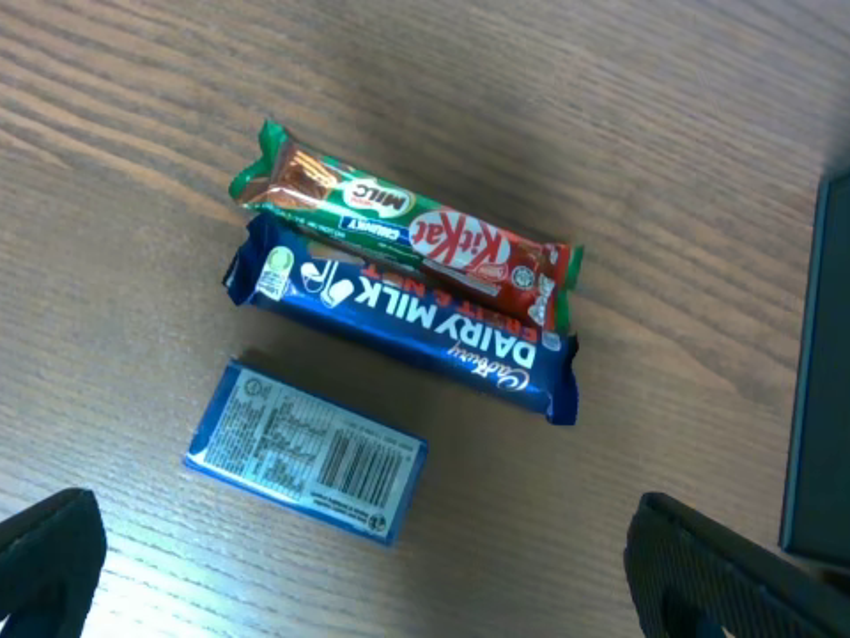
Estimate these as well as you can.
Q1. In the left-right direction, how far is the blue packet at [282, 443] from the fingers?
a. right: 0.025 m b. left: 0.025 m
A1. b. left: 0.025 m

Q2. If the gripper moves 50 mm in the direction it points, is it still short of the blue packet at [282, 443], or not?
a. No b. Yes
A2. b. Yes

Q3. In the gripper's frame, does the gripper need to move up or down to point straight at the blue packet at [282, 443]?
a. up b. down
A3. b. down

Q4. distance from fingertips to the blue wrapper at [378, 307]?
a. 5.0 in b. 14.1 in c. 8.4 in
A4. a. 5.0 in

